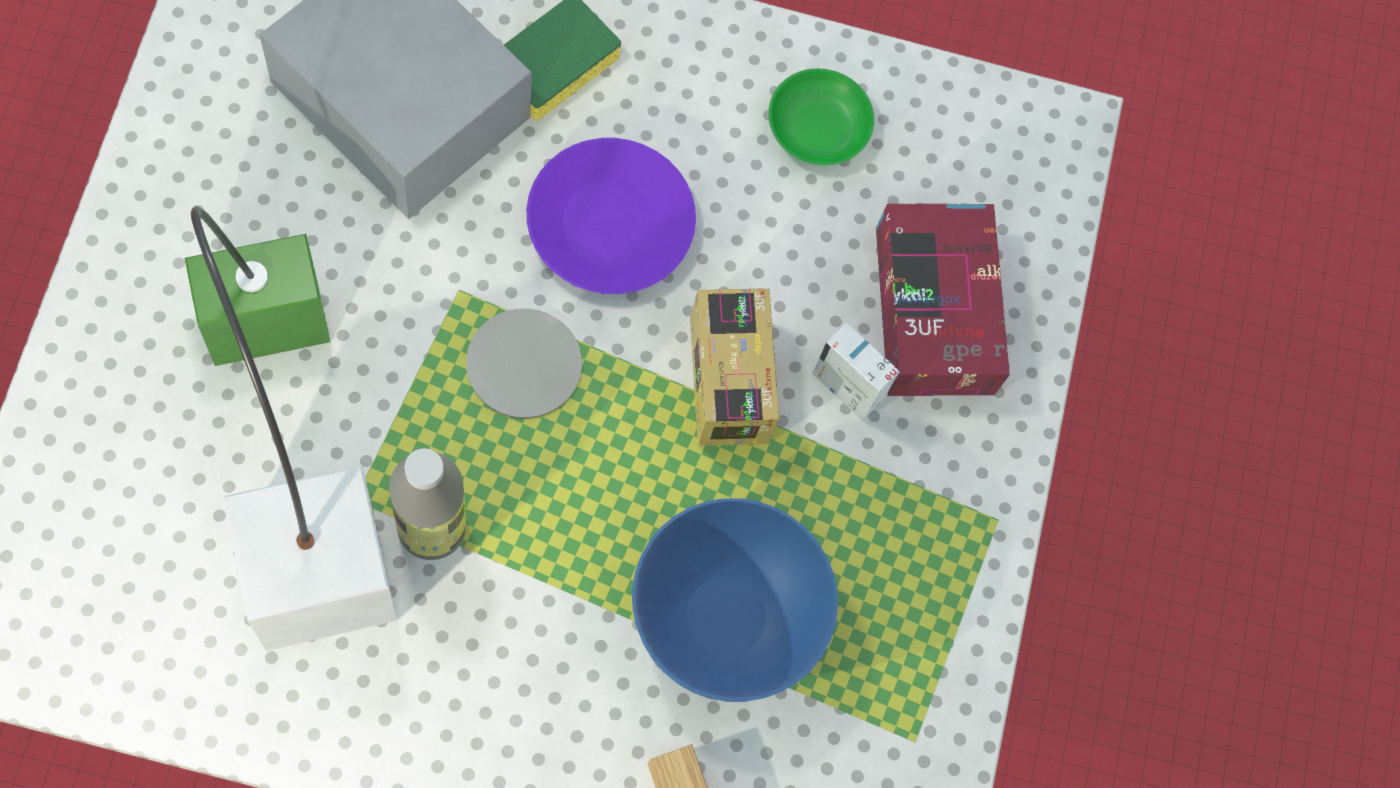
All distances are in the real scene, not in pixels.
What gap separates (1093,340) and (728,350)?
1.127 metres

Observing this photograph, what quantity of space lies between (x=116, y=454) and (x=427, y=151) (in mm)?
380

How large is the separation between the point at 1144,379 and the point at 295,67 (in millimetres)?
1397

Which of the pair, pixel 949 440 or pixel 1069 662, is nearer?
pixel 949 440

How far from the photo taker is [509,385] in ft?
5.799

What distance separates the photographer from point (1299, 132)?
285.7 cm

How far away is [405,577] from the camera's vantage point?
1.708 metres

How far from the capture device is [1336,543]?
2.663m

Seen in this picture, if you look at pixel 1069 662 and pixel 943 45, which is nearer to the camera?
pixel 1069 662

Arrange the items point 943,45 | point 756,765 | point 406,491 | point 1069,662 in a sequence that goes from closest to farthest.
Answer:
point 406,491 < point 756,765 < point 1069,662 < point 943,45

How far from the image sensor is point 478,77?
1.762 m

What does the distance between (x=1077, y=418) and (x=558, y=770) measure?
1.231 metres

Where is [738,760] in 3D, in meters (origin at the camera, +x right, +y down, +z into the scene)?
(0.033, 0.315, 1.686)

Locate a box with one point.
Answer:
[734, 367]

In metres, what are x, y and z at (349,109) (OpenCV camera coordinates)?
(-0.311, -0.252, 1.740)

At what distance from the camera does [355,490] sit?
1594 millimetres

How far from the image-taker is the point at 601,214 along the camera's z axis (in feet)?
6.001

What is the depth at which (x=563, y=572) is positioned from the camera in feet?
5.652

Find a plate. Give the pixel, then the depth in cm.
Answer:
[611, 215], 183.0 cm
